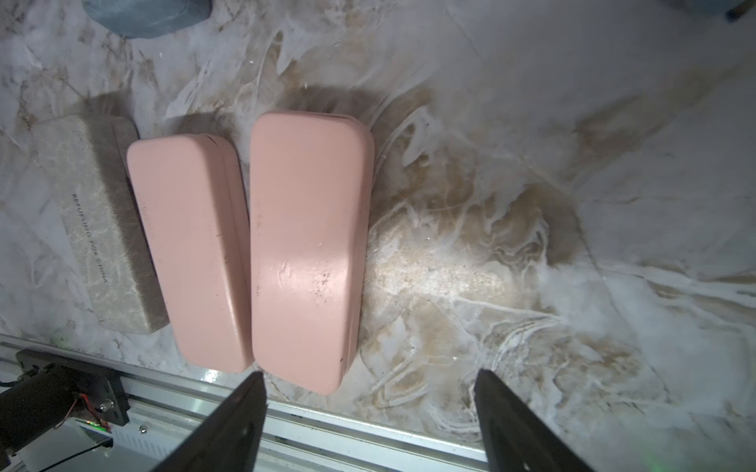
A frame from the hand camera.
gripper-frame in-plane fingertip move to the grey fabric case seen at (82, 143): 19.8 cm left, 6.0 cm up
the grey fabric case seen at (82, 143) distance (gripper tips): 24.0 cm
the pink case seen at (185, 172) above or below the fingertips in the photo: above
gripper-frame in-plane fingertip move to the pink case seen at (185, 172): 11.7 cm left, 4.7 cm up
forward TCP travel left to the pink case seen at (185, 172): 9.9 cm
